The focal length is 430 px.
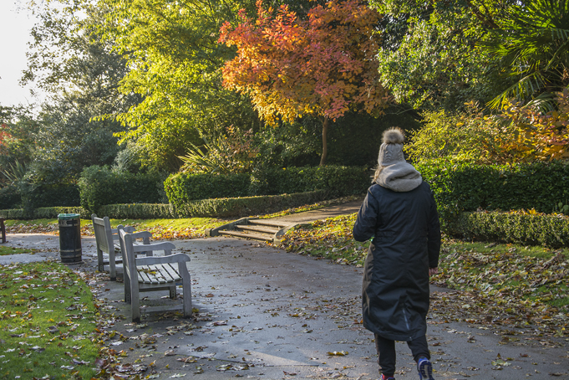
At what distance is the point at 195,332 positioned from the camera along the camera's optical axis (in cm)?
477

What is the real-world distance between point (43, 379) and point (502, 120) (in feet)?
30.5

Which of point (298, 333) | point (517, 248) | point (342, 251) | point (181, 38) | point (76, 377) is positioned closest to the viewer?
point (76, 377)

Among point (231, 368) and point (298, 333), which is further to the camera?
point (298, 333)

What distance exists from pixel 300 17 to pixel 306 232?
10183 millimetres

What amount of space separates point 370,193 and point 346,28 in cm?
1367

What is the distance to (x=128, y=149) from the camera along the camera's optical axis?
24.7 metres

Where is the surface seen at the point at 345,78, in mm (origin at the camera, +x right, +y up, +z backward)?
(2278, 4165, -16062)

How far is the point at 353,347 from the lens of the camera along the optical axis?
4211 mm

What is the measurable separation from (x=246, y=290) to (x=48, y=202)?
76.0 ft

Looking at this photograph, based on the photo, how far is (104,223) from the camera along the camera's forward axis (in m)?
7.55

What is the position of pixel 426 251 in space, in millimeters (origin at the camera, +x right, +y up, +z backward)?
(1067, -461, -3230)

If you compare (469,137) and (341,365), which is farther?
(469,137)

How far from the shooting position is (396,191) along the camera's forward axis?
319 cm

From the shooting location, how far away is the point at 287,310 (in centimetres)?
563

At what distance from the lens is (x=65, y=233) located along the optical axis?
930 centimetres

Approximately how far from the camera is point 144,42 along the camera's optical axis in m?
18.6

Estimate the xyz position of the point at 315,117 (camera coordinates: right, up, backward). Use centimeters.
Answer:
(133, 310, -1845)

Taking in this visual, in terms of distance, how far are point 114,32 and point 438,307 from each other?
61.3 ft

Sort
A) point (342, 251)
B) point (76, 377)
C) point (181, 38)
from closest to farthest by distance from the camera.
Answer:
point (76, 377)
point (342, 251)
point (181, 38)

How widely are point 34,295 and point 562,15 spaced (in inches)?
425

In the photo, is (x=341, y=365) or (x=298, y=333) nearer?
(x=341, y=365)

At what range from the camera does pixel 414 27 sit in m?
12.3
